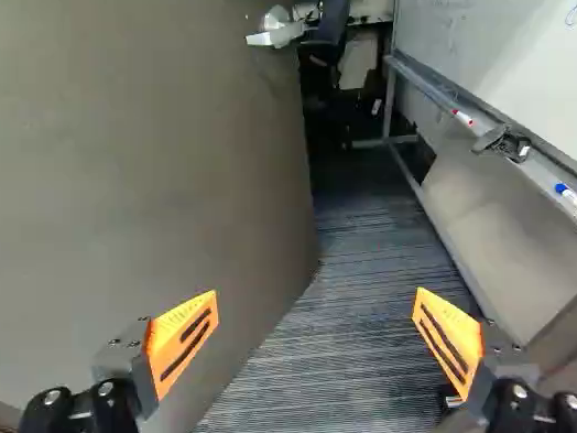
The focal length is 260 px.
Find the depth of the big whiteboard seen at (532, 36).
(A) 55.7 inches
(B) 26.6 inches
(B) 26.6 inches
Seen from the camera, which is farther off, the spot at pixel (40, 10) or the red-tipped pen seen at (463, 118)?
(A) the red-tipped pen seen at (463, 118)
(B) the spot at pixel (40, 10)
(A) the red-tipped pen seen at (463, 118)
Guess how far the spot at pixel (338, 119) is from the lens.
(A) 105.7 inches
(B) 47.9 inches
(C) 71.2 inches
(A) 105.7 inches
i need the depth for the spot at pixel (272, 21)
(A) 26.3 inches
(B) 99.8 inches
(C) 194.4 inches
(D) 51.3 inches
(A) 26.3 inches
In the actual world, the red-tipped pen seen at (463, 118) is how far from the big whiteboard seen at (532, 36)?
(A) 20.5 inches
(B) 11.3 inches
(B) 11.3 inches
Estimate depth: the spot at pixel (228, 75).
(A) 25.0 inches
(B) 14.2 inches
(A) 25.0 inches
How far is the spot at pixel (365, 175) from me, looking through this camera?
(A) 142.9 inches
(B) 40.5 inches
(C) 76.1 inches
(C) 76.1 inches
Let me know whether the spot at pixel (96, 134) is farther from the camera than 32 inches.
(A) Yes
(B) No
(B) No
